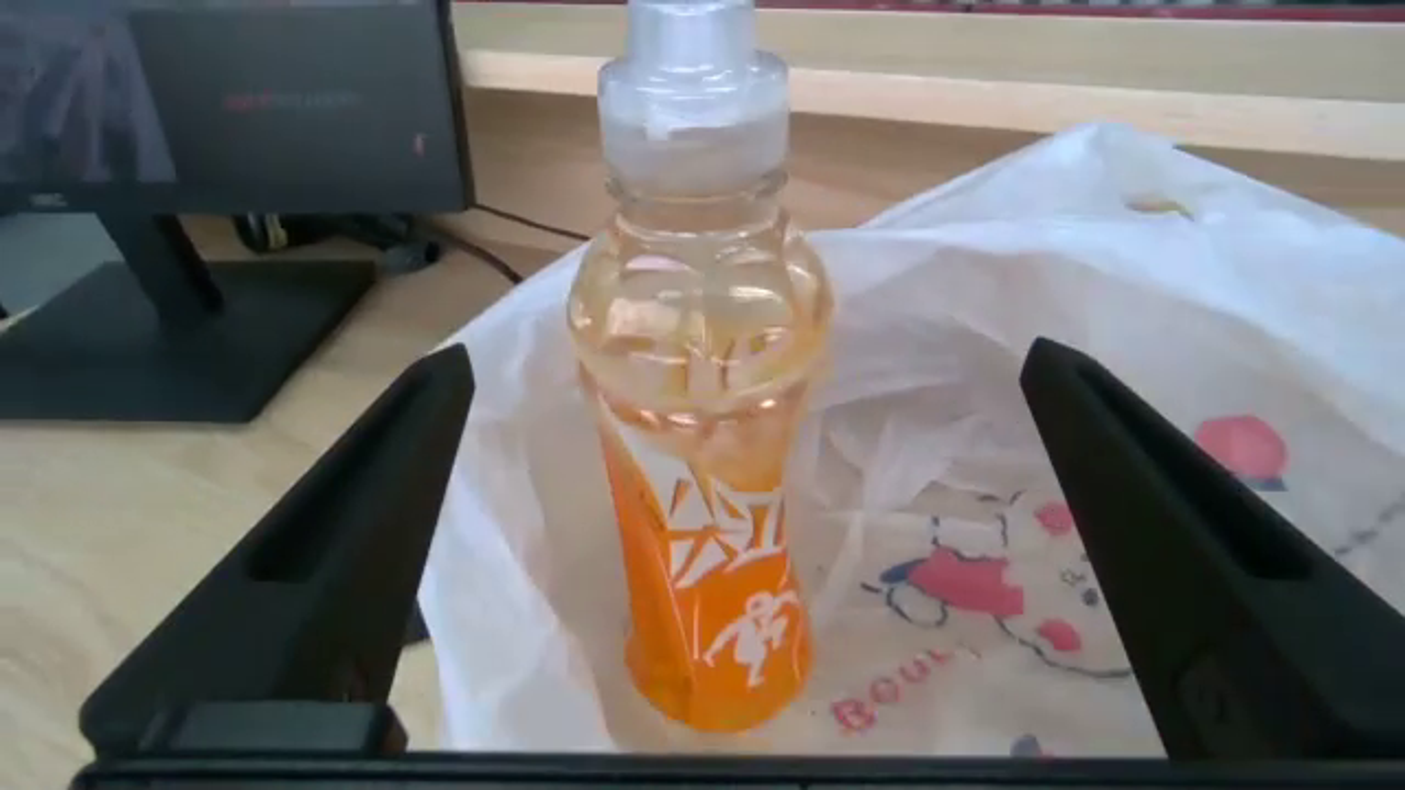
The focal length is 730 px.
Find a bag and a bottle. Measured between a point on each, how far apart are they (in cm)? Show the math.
Bag: pixel (1105, 244), depth ≈ 20.1 cm
Bottle: pixel (699, 310), depth ≈ 15.5 cm
Difference in the image plane ≈ 11.6 cm
Depth difference = 20.1 − 15.5 = 4.6 cm
Straight-line distance = √(difference in the image plane² + depth difference²) = √(11.6² + 4.6²) = 12.5 cm
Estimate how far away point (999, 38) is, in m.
0.339
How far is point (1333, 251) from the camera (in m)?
0.189
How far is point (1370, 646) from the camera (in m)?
0.067
